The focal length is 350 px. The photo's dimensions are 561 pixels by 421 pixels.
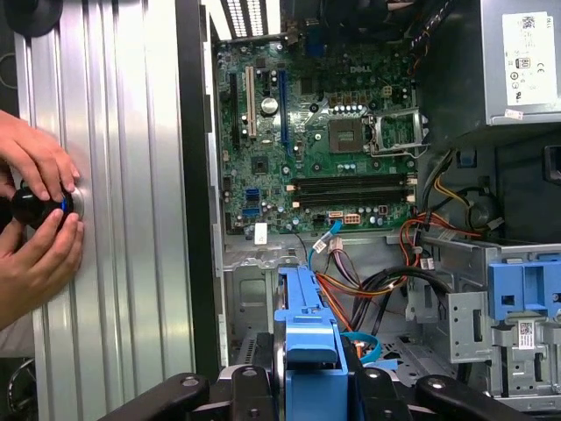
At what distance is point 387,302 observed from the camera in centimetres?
45.4

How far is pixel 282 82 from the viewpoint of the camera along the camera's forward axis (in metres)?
0.437

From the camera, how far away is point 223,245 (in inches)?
17.73

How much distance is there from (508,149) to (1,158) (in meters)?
0.616

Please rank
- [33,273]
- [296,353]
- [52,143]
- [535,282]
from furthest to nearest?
1. [52,143]
2. [33,273]
3. [535,282]
4. [296,353]

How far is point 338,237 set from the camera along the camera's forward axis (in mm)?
451

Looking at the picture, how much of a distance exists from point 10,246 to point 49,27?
29.2cm

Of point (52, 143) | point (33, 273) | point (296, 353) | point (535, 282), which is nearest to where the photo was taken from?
point (296, 353)

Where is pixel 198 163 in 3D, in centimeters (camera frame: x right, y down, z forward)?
(-6.8, -4.3, 28.6)

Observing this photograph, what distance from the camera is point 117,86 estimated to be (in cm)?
46.1

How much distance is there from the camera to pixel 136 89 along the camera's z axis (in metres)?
0.460

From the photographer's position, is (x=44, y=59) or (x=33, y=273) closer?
(x=33, y=273)

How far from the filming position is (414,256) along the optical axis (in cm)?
42.6

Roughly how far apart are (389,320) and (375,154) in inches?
8.59

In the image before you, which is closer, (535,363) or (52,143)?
(535,363)

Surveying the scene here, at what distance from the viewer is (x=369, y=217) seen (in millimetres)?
441

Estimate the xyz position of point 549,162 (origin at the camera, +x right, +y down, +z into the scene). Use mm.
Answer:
(234, -46, 298)

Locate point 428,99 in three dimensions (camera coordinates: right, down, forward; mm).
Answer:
(177, -138, 412)

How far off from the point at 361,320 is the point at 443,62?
0.977 feet

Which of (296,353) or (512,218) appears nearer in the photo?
(296,353)

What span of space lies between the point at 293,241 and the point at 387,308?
0.503 ft

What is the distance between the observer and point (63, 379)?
1.528ft

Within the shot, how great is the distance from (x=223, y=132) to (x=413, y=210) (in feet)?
0.853
